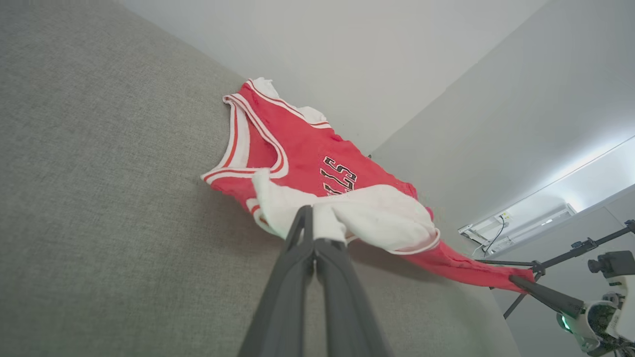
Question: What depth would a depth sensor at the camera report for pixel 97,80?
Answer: 200 millimeters

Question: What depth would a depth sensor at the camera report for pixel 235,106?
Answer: 293 millimeters

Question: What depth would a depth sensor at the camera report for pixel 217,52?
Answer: 558 millimeters

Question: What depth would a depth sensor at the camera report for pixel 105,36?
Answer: 237 millimeters

